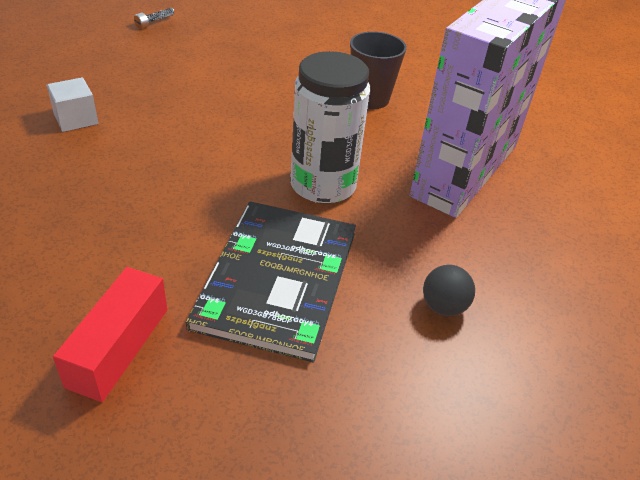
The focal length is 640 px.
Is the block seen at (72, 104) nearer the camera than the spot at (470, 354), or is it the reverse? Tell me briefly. the spot at (470, 354)
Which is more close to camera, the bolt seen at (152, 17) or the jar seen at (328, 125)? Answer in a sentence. The nearer one is the jar.
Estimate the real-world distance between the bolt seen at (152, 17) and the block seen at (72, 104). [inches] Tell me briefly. approx 11.5 in
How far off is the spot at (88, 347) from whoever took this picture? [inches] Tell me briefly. Somewhere near 19.8 in.
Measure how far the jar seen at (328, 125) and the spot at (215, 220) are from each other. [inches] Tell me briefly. Estimated: 6.3 in.
